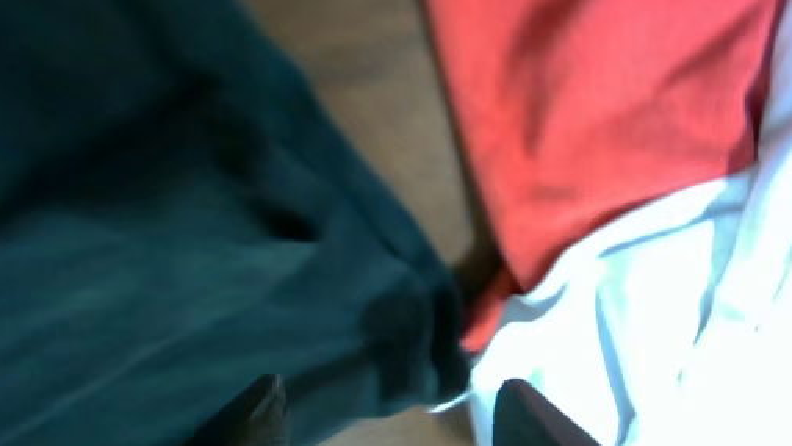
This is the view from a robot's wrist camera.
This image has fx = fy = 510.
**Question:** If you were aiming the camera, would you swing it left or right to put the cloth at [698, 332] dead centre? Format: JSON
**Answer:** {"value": "right"}

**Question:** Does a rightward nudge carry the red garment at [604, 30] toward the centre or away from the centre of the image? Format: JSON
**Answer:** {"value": "away from the centre"}

